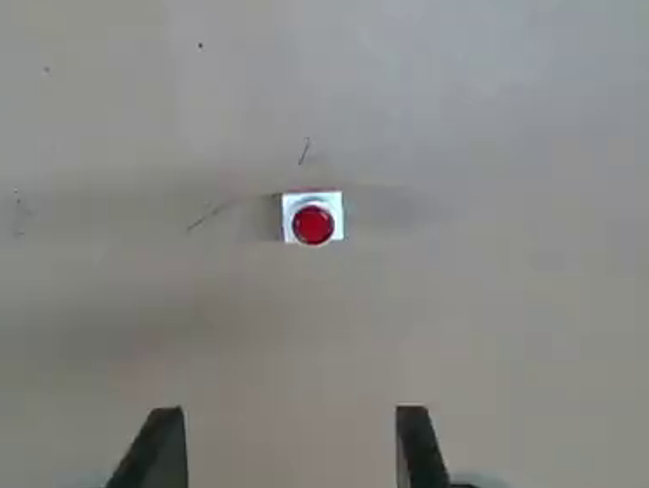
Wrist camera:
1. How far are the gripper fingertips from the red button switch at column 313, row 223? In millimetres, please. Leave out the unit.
243
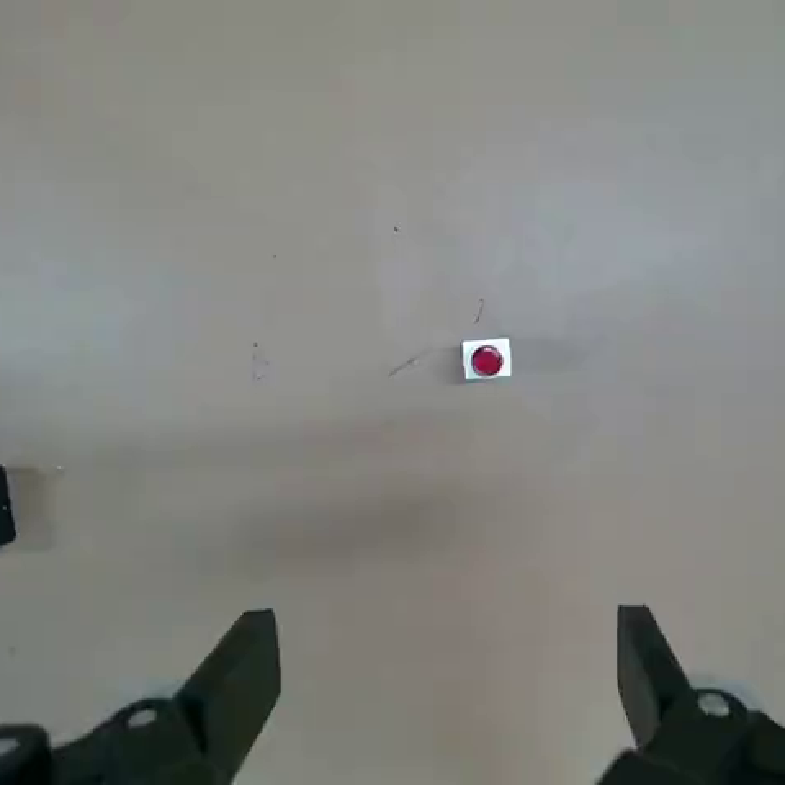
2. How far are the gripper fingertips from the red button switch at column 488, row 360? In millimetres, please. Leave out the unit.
330
